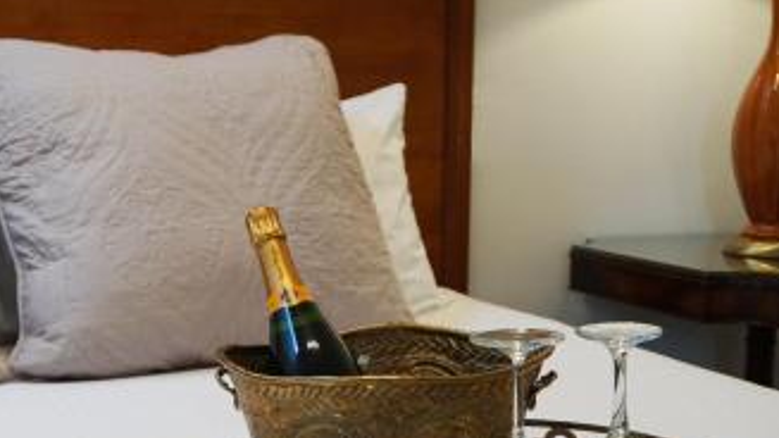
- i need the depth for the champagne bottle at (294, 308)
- 1.66 m
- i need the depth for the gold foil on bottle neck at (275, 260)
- 1.66 m
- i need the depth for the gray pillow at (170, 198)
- 2.47 m
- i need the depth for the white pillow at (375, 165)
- 2.90 m
